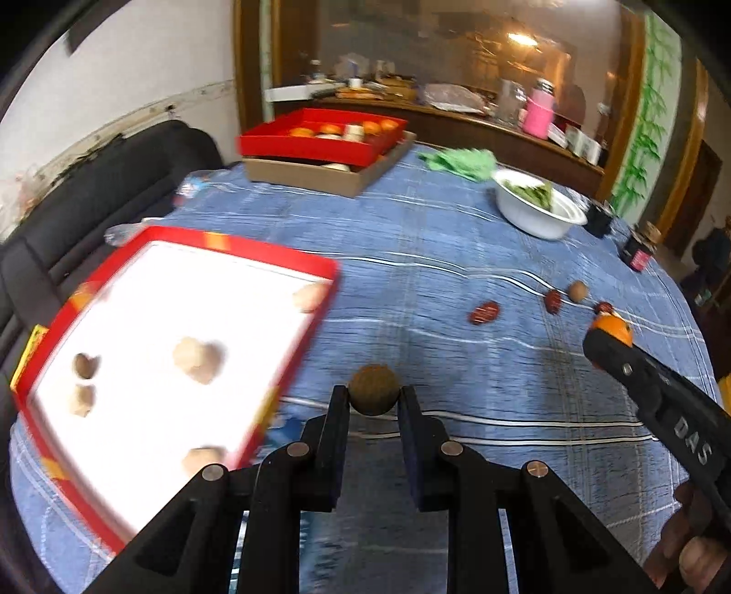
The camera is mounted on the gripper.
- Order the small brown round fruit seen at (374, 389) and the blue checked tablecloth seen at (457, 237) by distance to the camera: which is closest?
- The small brown round fruit
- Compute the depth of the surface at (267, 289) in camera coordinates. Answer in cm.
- 23.0 centimetres
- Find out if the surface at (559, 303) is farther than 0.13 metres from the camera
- Yes
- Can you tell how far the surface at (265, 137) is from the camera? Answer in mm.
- 347 millimetres
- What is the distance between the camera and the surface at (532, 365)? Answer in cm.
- 19.6 centimetres
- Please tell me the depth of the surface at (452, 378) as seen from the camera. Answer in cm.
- 18.8 centimetres
